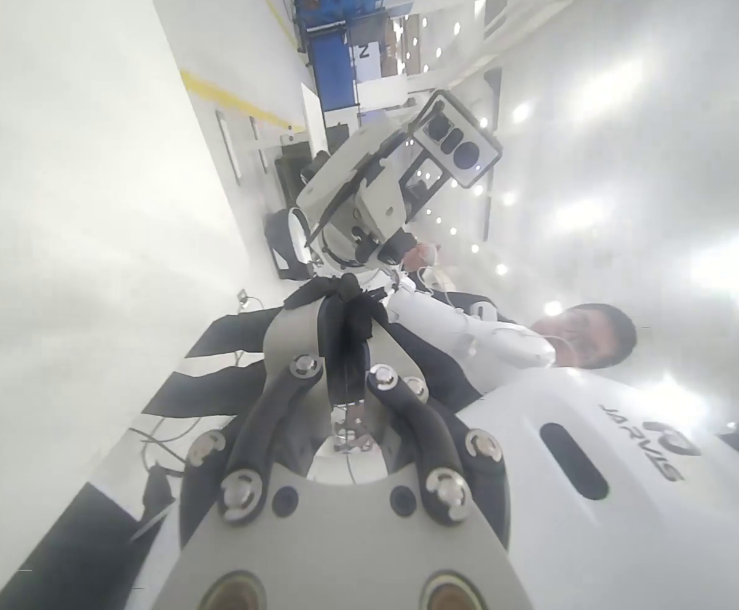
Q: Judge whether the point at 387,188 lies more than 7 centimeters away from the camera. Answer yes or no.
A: Yes.
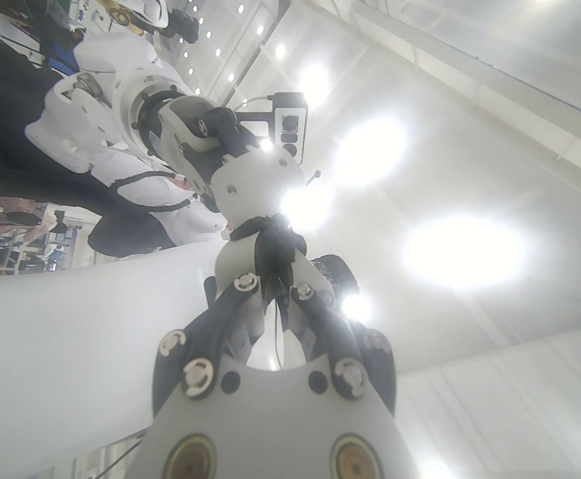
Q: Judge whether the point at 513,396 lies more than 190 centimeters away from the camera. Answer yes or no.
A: Yes.
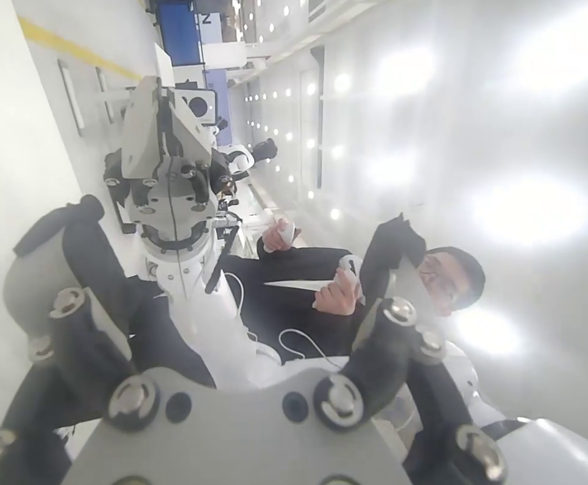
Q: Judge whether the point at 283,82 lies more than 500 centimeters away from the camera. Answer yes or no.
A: Yes.
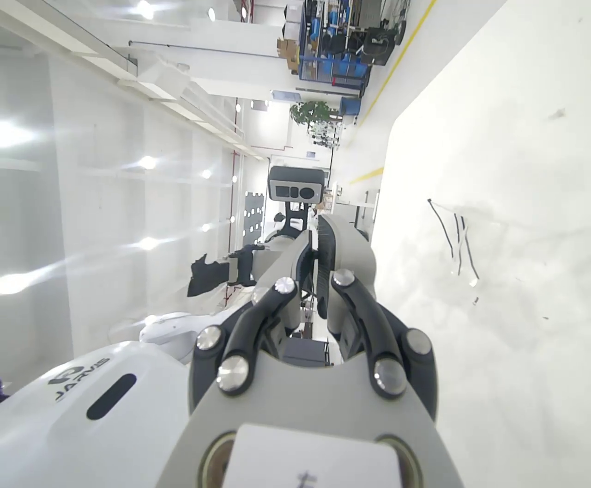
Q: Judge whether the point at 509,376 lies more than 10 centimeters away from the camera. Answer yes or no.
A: Yes.
